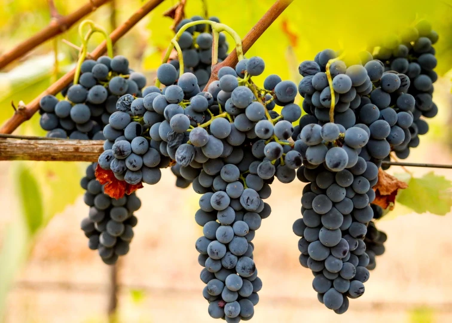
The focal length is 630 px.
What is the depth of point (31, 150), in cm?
50.8
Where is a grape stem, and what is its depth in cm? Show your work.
Pixel: (214, 44)
Edges: (163, 57), (237, 33)
Size in the image = sqrt((237 - 163)^2 + (57 - 33)^2) = 78 px
Actual size ≈ 5.8 cm
Distance from the camera = focal length * actual size / size in the image = 630 * 5.8 / 78 = 46.8 cm
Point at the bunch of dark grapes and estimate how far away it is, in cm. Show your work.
Pixel: (215, 164)
Edges: (192, 73), (247, 319)
Size in the image = sqrt((247 - 192)^2 + (319 - 73)^2) = 252 px
Actual size ≈ 17.5 cm
Distance from the camera = focal length * actual size / size in the image = 630 * 17.5 / 252 = 43.8 cm
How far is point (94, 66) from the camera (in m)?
0.556
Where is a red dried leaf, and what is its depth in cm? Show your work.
Pixel: (115, 183)
Edges: (95, 173), (132, 192)
Size in the image = sqrt((132 - 95)^2 + (192 - 173)^2) = 42 px
Actual size ≈ 3.3 cm
Distance from the camera = focal length * actual size / size in the image = 630 * 3.3 / 42 = 49.5 cm
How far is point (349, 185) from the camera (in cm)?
43.8
